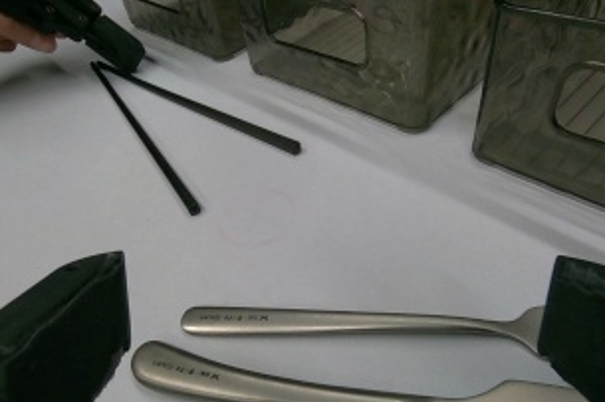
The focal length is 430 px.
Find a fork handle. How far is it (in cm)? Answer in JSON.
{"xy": [207, 319], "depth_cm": 17.9}
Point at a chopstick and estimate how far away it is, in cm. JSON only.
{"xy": [179, 189], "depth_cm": 23.9}
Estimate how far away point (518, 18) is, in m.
0.164
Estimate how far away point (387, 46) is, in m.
0.218
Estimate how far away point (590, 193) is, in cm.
18.7
